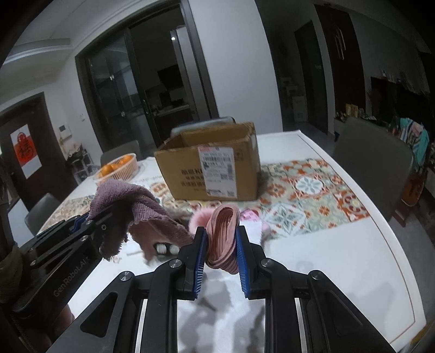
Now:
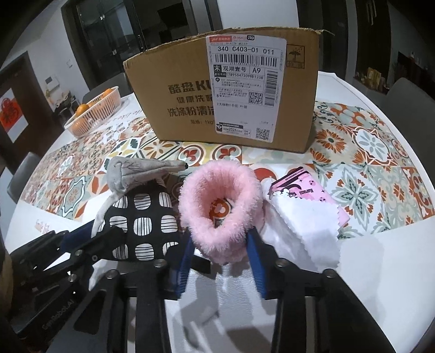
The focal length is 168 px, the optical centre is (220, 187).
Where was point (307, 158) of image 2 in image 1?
[257, 203]
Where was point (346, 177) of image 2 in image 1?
[280, 209]
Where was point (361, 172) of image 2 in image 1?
[292, 205]
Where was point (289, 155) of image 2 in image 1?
[247, 203]
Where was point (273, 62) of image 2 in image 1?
[228, 159]
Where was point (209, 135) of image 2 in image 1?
[203, 196]
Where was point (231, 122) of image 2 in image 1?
[214, 189]
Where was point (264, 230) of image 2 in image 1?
[227, 236]
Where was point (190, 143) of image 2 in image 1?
[193, 201]
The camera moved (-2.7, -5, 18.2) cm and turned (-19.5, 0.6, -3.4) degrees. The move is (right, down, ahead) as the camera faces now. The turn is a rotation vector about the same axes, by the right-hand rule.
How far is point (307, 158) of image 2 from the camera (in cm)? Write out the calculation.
Match in image 1: (257, 203)
Lens distortion: too large to triangulate
Estimated depth: about 19.0 cm
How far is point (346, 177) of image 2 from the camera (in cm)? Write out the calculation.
Match in image 1: (280, 209)
Lens distortion: too large to triangulate
Estimated depth: about 16.3 cm
